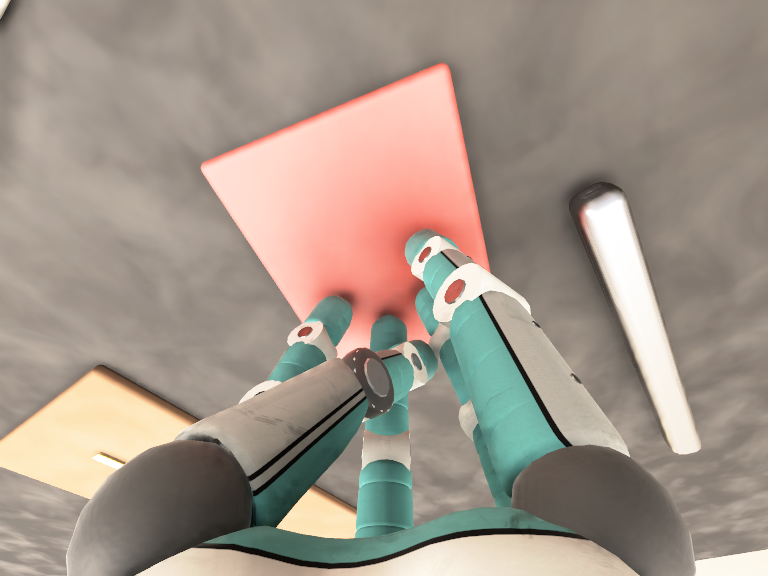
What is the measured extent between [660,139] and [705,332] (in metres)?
0.12

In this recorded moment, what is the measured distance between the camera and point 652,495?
3.6cm

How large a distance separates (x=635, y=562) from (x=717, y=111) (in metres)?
0.16

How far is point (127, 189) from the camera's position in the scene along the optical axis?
13.7 cm

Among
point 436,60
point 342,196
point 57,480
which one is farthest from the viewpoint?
point 57,480

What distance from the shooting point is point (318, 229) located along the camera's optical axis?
0.461 feet

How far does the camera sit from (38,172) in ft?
0.44

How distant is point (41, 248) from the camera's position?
15.4 centimetres

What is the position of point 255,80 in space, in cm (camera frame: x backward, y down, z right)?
(-11.4, -7.3, -4.5)

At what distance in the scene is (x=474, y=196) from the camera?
0.13 m

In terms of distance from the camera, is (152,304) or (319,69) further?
(152,304)

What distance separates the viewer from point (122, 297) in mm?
171

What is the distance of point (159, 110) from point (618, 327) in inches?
8.91

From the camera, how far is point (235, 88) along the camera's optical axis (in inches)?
4.56

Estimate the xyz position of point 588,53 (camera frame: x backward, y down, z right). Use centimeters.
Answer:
(-10.9, -7.8, 6.8)

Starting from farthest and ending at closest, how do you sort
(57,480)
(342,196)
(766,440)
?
(57,480) > (766,440) > (342,196)

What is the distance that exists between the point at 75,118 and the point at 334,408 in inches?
5.85

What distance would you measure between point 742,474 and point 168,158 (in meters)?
0.46

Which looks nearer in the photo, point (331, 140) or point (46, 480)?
point (331, 140)

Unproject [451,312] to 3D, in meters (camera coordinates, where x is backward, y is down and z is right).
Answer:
(-0.079, 0.006, 0.016)

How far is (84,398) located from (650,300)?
1.061 ft

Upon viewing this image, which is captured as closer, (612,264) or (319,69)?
(319,69)

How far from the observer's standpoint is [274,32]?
0.350ft
